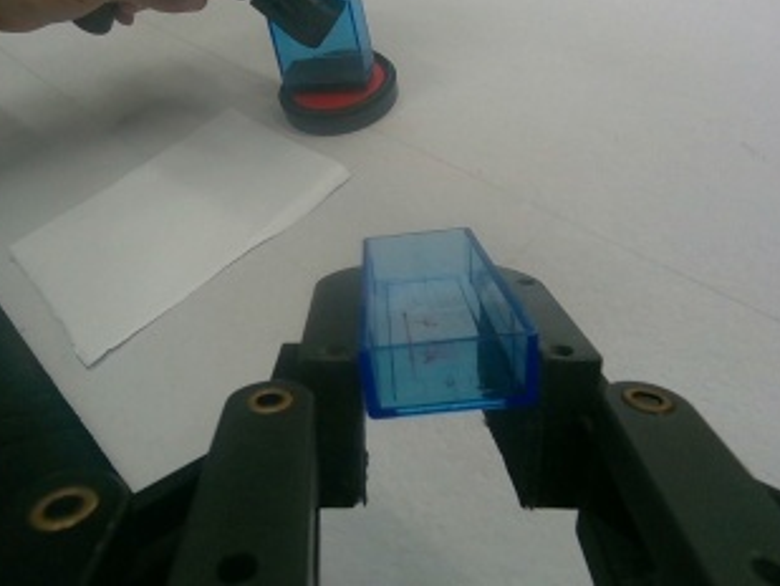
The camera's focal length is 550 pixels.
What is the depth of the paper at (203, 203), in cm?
28.1
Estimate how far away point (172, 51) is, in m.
0.397
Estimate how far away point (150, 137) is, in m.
0.334
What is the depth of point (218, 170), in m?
0.302
